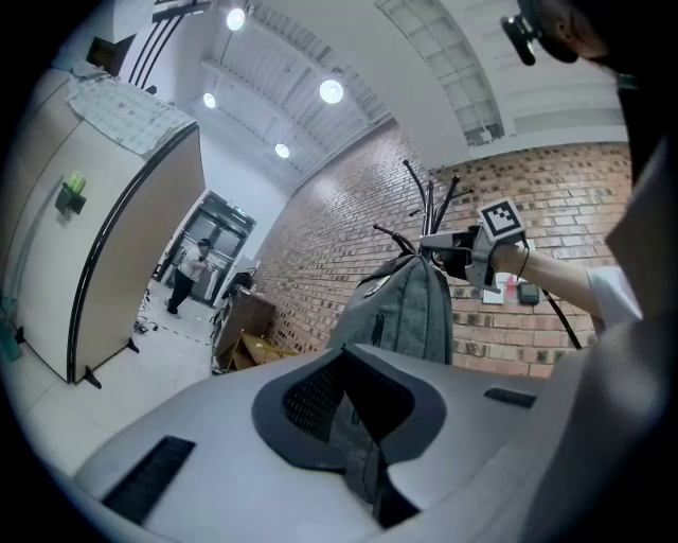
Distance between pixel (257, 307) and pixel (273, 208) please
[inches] Estimated: 154.8 in.
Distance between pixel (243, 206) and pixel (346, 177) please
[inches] Estimated: 132.6 in.
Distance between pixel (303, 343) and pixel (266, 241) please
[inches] Estimated: 154.7 in.
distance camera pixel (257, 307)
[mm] Its depth is about 1581 mm.
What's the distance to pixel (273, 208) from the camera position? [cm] Depth: 452.8 cm.
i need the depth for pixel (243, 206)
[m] Somewhere near 3.970 m.
